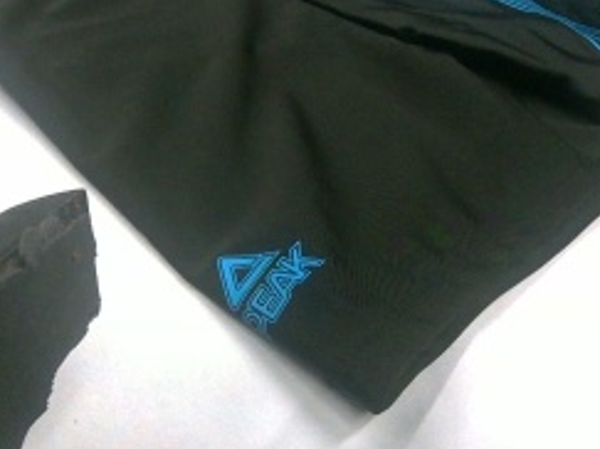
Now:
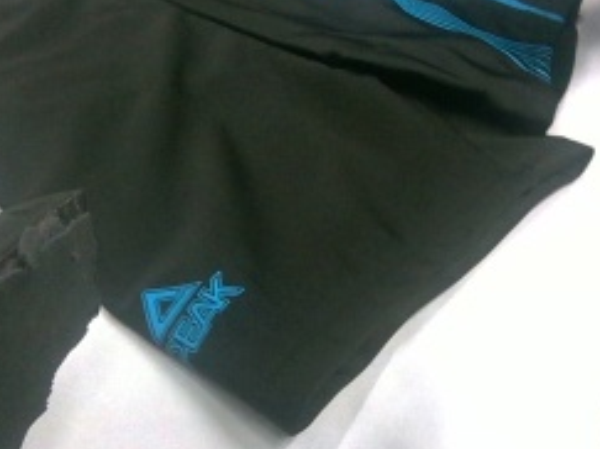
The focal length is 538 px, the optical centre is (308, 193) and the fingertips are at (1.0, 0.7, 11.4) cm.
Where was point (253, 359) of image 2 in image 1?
[335, 333]
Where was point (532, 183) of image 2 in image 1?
out of view
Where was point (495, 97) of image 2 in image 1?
[576, 82]
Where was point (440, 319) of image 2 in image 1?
[521, 303]
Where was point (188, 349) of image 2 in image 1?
[267, 318]
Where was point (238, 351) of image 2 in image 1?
[319, 324]
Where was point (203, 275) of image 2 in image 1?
[282, 244]
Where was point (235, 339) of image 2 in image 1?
[316, 311]
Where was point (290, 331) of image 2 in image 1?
[372, 307]
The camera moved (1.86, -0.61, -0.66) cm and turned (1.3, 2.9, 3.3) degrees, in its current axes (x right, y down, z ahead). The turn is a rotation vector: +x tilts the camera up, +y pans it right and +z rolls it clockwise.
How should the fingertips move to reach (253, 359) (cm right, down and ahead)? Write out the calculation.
In image 1: (335, 333)
Lens distortion: small
Corrected for the turn = (335, 333) rotated by (-1.3, -2.9, -3.3) degrees = (316, 345)
Disparity in x = 316 - 253 = 63 px
Pixels from centre = 316 - 308 = 8 px
Depth = (focal length × move right - pixels from centre × move ahead) / disparity = (538 × 1.86 - 8 × (-0.66)) / 63 = (1000.68 - (-5.28)) / 63 = 1005.96 / 63 = 16.0 cm
Right of the camera = (x - centre x) × depth / focal length = (253 - 308) × 16.0 / 538 = -1.6 cm
Down from the camera = (y - centre y) × depth / focal length = (359 - 193) × 16.0 / 538 = 4.9 cm
From the fingertips = (right, down, depth) - fingertips = (-1.6, 4.9, 16.0) - (1.0, 0.7, 11.4) = (-2.6, 4.2, 4.6) cm
Between the fingers? no
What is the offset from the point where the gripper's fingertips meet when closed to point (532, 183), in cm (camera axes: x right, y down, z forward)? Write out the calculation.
In image 1: out of view, so can't triangulate
Depth by eye ≈ 24.2 cm
Right of the camera = (x - centre x) × depth / focal length = (532 - 308) × 24.2 / 538 = 10.1 cm
Down from the camera = (y - centre y) × depth / focal length = (183 - 193) × 24.2 / 538 = -0.4 cm
From the fingertips = (right, down, depth) - fingertips = (10.1, -0.4, 24.2) - (1.0, 0.7, 11.4) = (9.1, -1.1, 12.8) cm
Between the fingers? no
